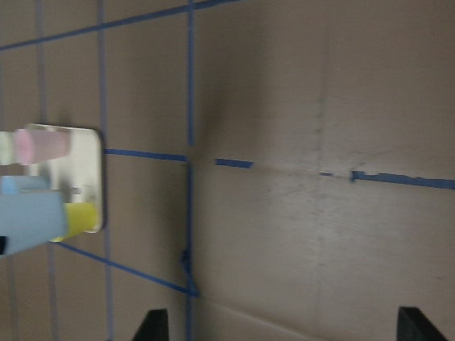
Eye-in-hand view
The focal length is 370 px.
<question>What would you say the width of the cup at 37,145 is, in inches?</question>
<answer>roughly 2.6 in</answer>
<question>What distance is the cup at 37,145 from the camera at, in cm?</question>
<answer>Somewhere near 75.4 cm.</answer>
